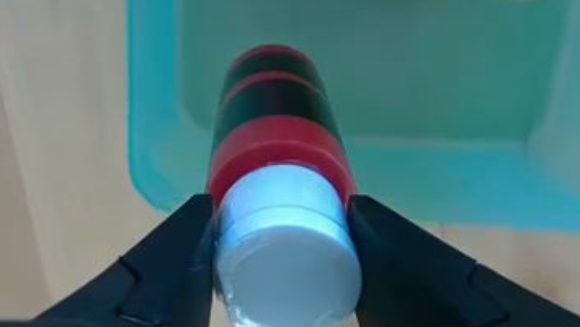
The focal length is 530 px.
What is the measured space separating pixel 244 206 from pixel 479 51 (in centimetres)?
17.7

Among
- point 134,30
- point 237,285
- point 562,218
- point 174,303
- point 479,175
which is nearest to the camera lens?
point 174,303

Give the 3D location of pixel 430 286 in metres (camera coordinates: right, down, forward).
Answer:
(0.018, 0.016, 0.072)

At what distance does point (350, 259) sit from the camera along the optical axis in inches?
3.63

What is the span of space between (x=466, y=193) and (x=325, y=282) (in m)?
0.183

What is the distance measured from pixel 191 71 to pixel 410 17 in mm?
98

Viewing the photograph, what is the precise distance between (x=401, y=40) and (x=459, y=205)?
8.4cm

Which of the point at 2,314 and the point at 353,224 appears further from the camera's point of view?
the point at 2,314

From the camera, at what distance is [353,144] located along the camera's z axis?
0.250 metres

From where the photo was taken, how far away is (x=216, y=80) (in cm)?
23.4

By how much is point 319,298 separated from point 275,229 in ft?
0.051

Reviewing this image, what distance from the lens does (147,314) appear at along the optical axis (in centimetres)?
6.0

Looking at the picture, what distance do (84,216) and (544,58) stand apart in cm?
22.5

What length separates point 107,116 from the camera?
23.7cm

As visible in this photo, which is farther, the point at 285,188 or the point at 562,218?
the point at 562,218

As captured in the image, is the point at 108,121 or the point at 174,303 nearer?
the point at 174,303

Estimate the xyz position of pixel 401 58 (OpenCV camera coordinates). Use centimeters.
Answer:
(4.8, -4.7, 23.6)

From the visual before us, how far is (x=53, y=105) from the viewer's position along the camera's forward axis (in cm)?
23.3

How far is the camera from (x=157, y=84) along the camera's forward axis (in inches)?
9.14

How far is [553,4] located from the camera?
9.17 inches

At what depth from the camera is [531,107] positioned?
249 millimetres

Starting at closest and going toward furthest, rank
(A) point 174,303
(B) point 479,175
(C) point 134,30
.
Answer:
(A) point 174,303, (C) point 134,30, (B) point 479,175

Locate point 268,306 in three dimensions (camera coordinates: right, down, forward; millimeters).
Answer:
(-4, 25, 95)
